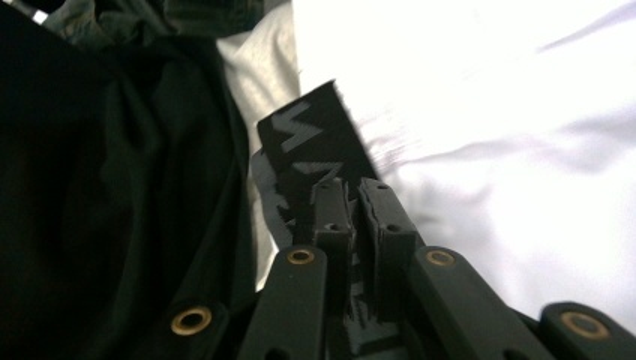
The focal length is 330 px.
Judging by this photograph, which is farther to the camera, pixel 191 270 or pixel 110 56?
pixel 110 56

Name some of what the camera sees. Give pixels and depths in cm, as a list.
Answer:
- dark garment (113,188): 26.0 cm

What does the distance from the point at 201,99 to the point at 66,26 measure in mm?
244

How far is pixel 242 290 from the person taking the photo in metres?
0.258

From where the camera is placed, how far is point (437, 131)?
0.135 metres

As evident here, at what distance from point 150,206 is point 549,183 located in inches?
10.01

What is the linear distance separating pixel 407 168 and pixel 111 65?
0.320m

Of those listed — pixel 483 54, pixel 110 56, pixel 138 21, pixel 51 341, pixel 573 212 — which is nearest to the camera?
pixel 573 212

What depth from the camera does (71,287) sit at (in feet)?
0.769

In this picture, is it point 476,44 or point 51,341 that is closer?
point 476,44

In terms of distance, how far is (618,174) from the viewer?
0.105m

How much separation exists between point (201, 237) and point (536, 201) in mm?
231

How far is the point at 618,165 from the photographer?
0.105 metres

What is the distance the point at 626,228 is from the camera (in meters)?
0.102

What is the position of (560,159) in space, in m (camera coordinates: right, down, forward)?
(0.084, -0.007, 0.112)

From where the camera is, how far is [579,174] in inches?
4.30

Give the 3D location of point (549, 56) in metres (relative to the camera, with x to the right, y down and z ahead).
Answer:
(0.083, -0.044, 0.115)

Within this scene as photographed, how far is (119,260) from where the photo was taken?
0.250 meters
